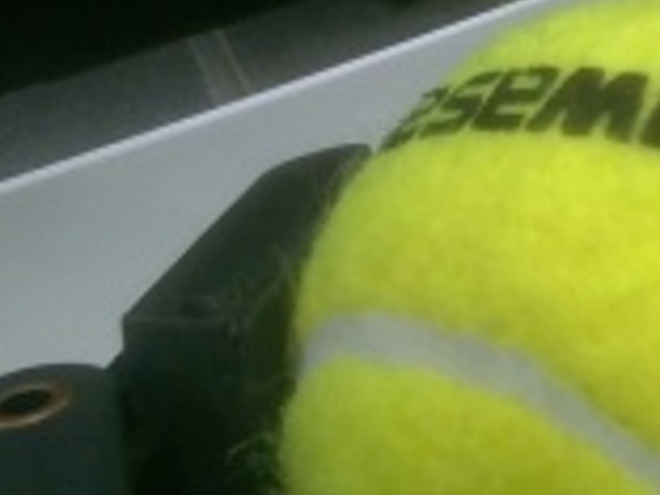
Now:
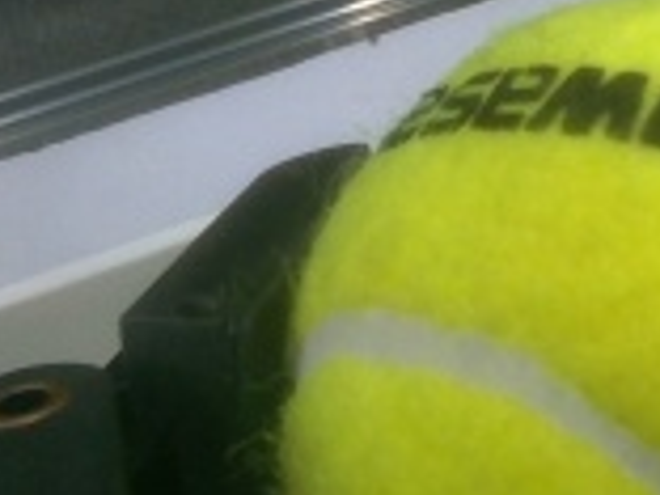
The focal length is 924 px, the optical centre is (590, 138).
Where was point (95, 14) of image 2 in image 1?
[21, 158]
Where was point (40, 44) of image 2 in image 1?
out of view
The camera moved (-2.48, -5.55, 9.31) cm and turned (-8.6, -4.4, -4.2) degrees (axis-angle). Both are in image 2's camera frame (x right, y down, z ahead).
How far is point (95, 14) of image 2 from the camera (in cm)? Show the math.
Same point in image 1: (21, 158)
Lens distortion: small
Corrected for the turn = (21, 158) rotated by (8.6, 4.4, 4.2) degrees = (114, -17)
Parallax in y = -17 − 14 = -31 px
Pixels from centre = -17 − 138 = -155 px
Depth = (focal length × move down − pixels from centre × move ahead) / parallax = (924 × (-5.55) − (-155) × 9.31) / (-31) = (-5128.2 − (-1443.05)) / (-31) = -3685.15 / (-31) = 118.9 cm
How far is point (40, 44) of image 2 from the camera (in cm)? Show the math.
Same point in image 1: out of view, so can't triangulate
Depth by eye ≈ 117.0 cm
